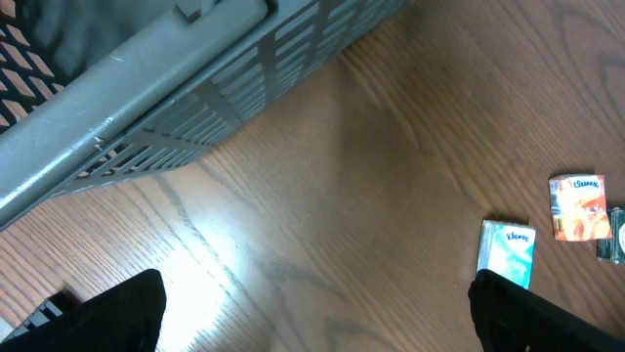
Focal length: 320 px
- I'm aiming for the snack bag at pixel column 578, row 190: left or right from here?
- Right
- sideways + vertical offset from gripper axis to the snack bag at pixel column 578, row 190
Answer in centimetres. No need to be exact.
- 30 centimetres to the right; 10 centimetres down
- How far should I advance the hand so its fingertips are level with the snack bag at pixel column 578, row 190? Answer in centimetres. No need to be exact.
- 24 centimetres
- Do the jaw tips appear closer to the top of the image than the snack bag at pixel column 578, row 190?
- No
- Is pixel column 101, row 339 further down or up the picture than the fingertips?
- Down
